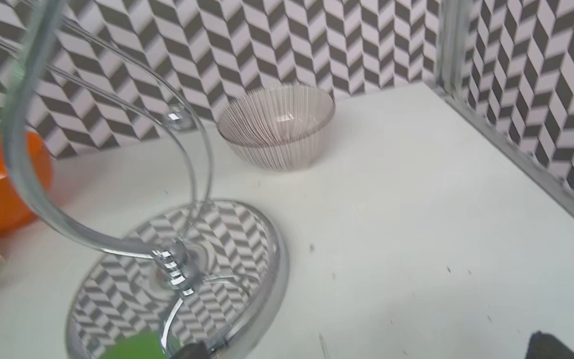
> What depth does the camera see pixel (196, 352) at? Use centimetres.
9.6 cm
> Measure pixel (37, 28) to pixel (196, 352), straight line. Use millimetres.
135 mm
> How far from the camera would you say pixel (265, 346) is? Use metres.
0.233 m
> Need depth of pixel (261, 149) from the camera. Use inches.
13.4 in
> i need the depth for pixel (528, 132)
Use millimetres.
365 mm
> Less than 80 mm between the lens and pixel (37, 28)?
no
